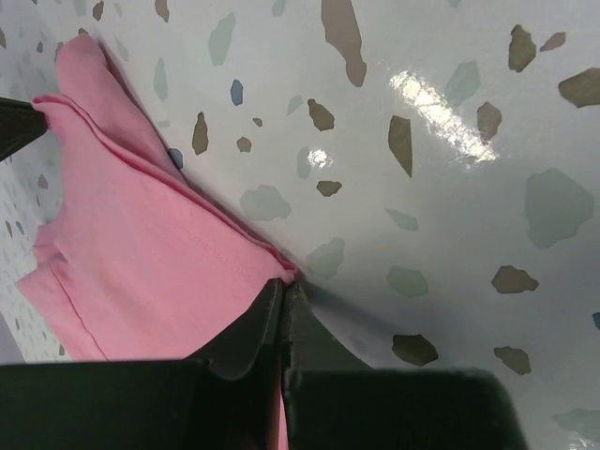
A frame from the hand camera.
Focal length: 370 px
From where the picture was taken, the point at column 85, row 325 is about 29 centimetres away.
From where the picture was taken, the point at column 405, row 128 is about 11 centimetres away.
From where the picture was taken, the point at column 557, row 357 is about 10 centimetres away.
